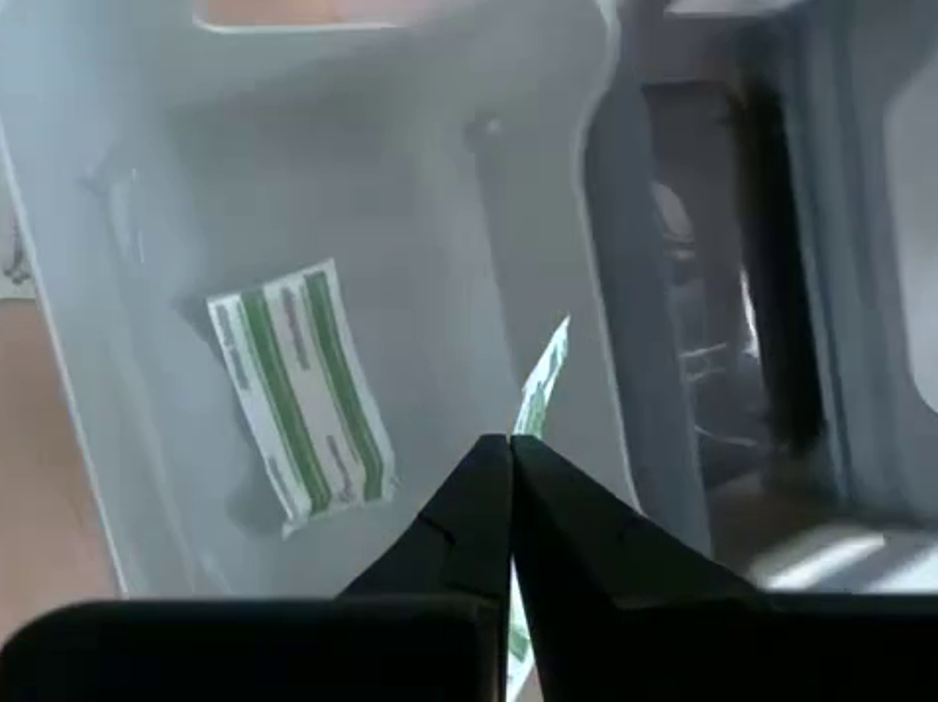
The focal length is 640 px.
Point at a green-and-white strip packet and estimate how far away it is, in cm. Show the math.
Location: (289, 350)
Opposite edges: (269, 282), (341, 508)
Apparent size = √((341 − 269)² + (508 − 282)²) = 237 px
True size ≈ 7.7 cm
Distance = focal length × true size / apparent size = 640 × 7.7 / 237 = 20.8 cm
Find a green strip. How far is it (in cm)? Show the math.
Location: (318, 289)
Opposite edges: (310, 274), (379, 497)
Apparent size = √((379 − 310)² + (497 − 274)²) = 233 px
True size ≈ 7.8 cm
Distance = focal length × true size / apparent size = 640 × 7.8 / 233 = 21.4 cm
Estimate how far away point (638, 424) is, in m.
0.182
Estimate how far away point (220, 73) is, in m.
0.183
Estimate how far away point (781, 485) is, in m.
0.248
